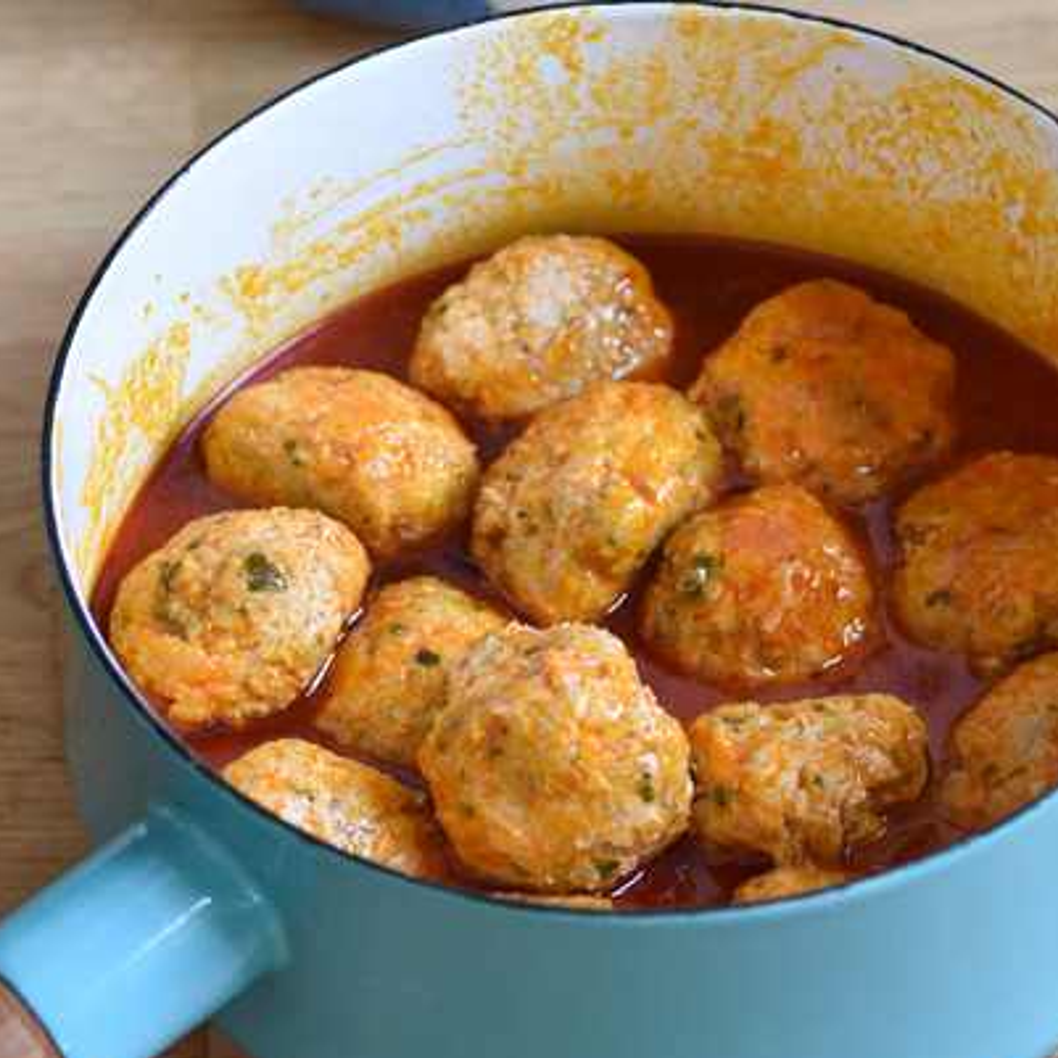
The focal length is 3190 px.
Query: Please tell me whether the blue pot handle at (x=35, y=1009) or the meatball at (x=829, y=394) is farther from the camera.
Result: I'd go with the meatball.
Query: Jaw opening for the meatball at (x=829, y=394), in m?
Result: Close to 0.048m.
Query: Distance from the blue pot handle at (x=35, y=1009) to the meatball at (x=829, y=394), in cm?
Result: Close to 20.1cm.
